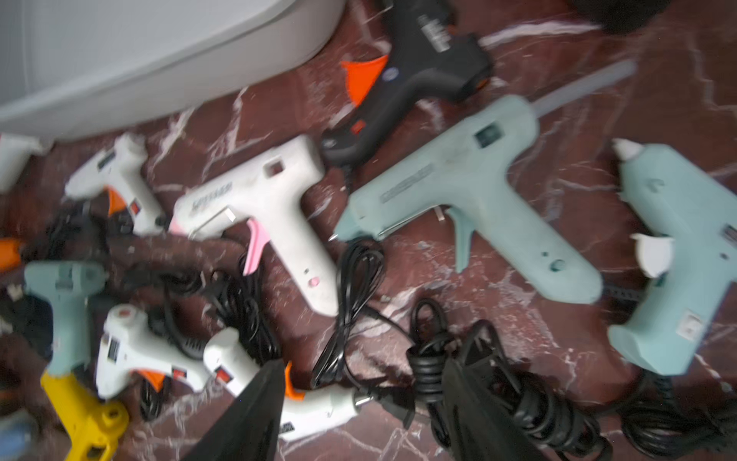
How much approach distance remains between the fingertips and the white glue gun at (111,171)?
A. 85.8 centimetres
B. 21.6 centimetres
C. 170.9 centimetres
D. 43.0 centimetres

B.

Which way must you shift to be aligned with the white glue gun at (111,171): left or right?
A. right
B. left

B.

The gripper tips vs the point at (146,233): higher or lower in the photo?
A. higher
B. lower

B.

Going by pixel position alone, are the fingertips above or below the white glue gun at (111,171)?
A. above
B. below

B.

